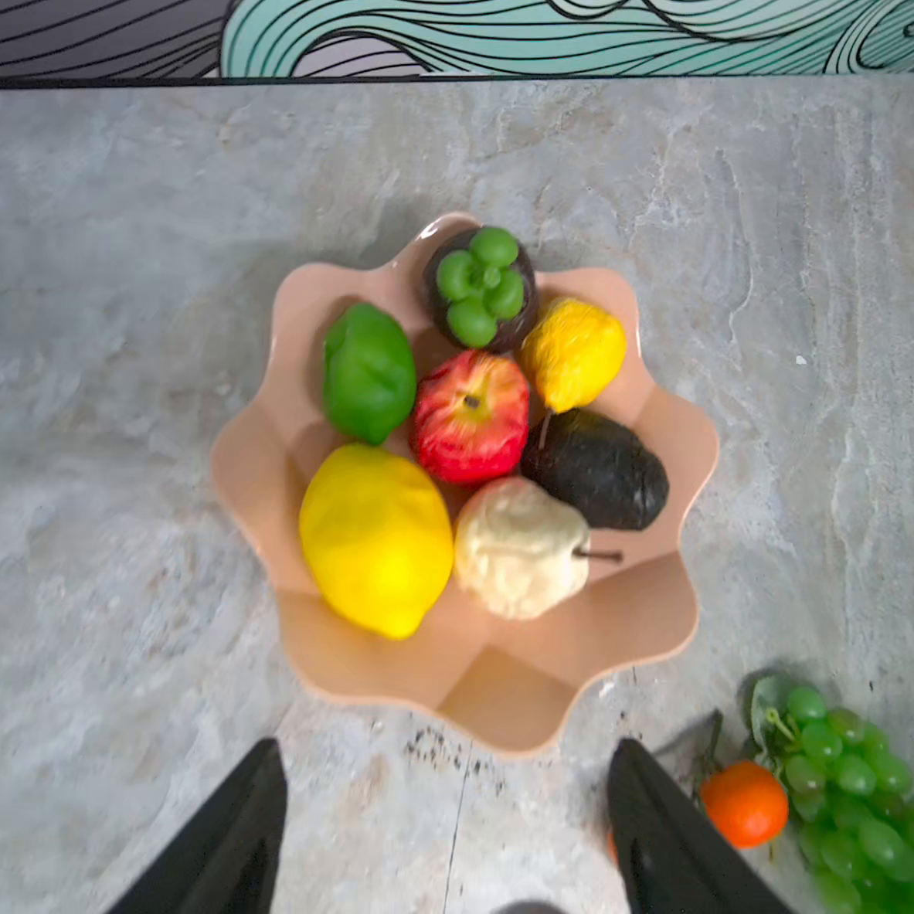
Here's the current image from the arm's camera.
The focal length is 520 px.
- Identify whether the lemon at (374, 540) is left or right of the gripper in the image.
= left
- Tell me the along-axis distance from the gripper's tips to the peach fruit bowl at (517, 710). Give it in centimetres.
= 10.5
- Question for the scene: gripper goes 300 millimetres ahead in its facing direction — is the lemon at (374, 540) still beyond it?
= Nope.
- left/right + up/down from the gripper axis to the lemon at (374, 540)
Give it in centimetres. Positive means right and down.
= -2.8, +4.0
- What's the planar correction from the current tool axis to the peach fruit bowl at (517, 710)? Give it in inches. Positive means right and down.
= +1.4, +4.5
